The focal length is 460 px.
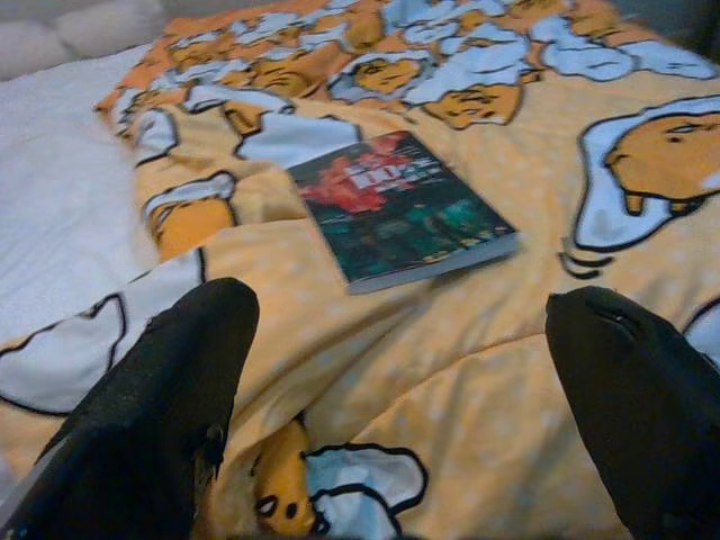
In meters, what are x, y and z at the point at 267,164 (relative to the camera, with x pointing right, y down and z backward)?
(-0.102, -0.111, -0.487)

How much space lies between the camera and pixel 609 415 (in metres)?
0.078

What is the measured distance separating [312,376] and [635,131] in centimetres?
38.9

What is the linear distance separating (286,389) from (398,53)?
64.1 centimetres

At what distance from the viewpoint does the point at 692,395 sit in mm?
62

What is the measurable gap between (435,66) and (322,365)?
0.531 meters

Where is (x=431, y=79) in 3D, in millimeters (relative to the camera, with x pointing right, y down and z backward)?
(97, -269, -648)

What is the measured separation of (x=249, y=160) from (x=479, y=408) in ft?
1.125

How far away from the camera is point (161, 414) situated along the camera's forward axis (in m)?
0.061

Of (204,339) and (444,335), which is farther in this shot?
(444,335)

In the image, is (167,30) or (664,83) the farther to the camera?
(167,30)

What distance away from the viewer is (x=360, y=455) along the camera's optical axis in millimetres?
328

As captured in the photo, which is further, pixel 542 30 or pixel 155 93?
pixel 155 93

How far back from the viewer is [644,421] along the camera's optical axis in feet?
0.229

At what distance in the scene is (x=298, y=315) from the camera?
327 mm

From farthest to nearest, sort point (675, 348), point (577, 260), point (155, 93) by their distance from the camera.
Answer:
1. point (155, 93)
2. point (577, 260)
3. point (675, 348)

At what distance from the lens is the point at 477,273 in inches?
14.03

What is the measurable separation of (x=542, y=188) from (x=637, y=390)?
1.229ft

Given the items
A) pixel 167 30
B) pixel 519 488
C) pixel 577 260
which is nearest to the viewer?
pixel 519 488

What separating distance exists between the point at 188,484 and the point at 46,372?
0.357 metres

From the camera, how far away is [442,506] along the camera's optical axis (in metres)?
0.319

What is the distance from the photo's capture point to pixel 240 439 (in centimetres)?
29.5

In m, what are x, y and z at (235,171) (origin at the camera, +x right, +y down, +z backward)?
(-0.133, -0.102, -0.479)
